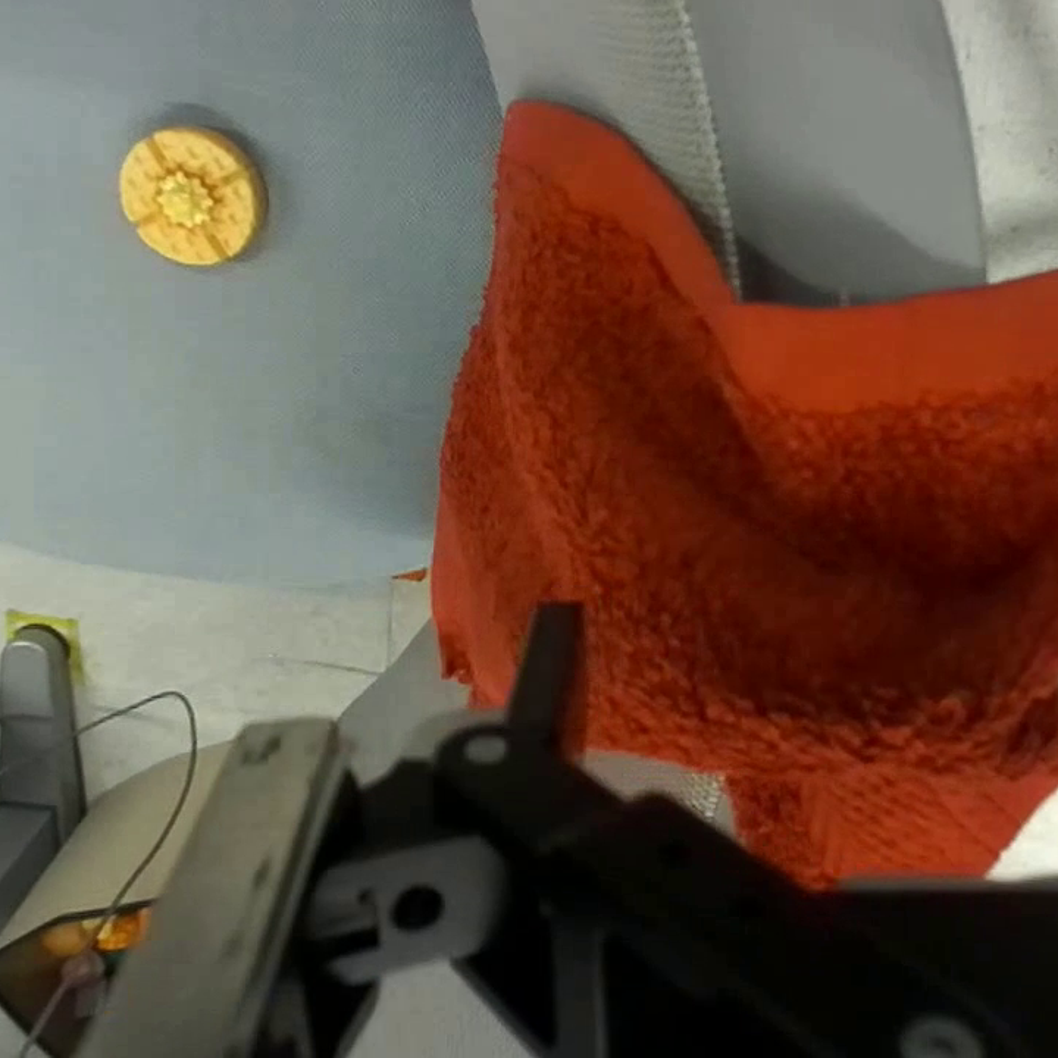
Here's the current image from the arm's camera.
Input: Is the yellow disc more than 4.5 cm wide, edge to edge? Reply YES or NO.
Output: YES.
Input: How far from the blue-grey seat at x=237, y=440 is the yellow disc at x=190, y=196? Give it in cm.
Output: I'd say 15.2 cm.
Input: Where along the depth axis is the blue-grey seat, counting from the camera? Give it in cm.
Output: Roughly 67.2 cm.
